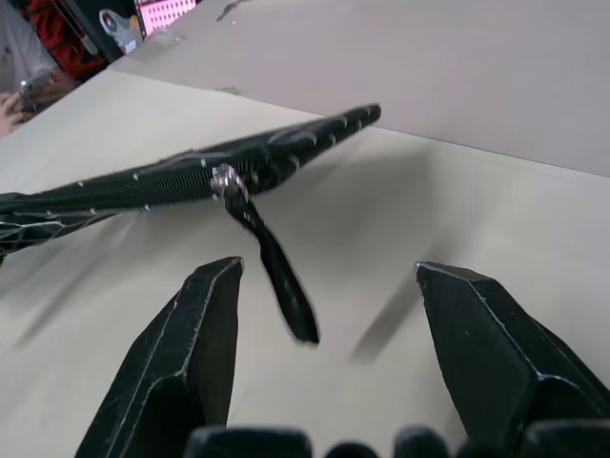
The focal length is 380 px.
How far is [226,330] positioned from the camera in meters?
0.08

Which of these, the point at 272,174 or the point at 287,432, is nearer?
the point at 287,432

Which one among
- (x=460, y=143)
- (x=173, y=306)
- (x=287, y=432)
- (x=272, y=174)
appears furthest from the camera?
(x=460, y=143)

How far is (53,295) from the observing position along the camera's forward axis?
11.07 inches

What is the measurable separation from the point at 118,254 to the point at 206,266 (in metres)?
0.23

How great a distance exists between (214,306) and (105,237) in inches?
10.90

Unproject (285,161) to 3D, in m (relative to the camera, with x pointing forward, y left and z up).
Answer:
(0.119, 0.005, 0.021)

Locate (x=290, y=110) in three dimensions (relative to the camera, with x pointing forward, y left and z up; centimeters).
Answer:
(34.3, 0.9, 10.8)

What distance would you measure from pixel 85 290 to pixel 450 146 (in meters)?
0.27

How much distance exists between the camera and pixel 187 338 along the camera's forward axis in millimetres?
63

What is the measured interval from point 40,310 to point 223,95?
27.3 cm

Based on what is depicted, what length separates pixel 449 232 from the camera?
0.19 metres

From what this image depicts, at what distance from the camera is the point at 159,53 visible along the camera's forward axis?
2.008 ft

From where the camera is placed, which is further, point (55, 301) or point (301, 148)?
point (55, 301)

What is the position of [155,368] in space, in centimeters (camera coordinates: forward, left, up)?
(5.9, 2.3, -2.2)

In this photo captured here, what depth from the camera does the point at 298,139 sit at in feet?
0.41

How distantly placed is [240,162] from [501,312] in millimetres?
80

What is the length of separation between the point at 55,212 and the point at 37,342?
0.12 meters

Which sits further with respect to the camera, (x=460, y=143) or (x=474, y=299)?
(x=460, y=143)

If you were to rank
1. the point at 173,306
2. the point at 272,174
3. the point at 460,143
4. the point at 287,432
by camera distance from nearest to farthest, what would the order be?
the point at 287,432 < the point at 173,306 < the point at 272,174 < the point at 460,143

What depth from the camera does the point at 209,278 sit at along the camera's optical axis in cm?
7.8

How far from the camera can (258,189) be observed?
117 mm

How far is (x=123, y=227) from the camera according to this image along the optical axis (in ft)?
1.01
